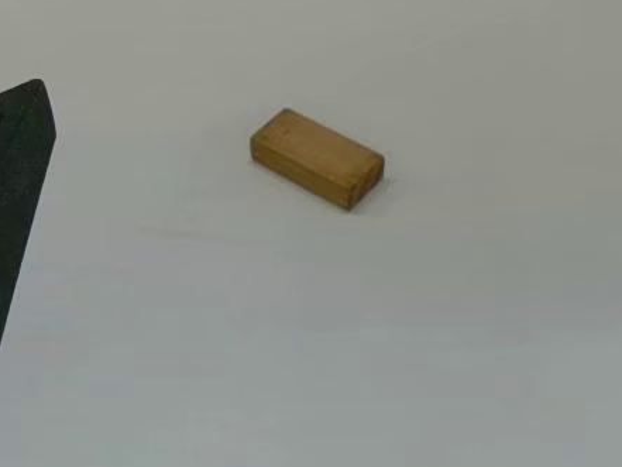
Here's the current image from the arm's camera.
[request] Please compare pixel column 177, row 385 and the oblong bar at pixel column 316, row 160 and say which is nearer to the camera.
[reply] pixel column 177, row 385
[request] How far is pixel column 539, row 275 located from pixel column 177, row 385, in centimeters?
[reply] 14.8 cm
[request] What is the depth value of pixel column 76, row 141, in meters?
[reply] 0.428 m
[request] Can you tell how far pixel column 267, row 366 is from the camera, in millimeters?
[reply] 340 mm
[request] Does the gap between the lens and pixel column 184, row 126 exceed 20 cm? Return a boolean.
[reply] true
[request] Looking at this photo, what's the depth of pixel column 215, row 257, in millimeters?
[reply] 376 mm
